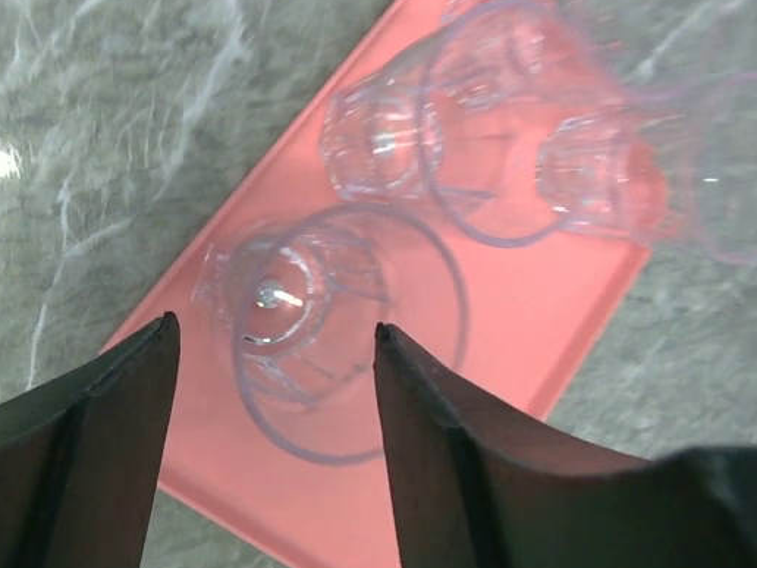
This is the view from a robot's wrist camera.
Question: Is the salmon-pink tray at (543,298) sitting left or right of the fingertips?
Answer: right

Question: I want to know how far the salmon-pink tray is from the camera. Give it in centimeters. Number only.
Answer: 33.1

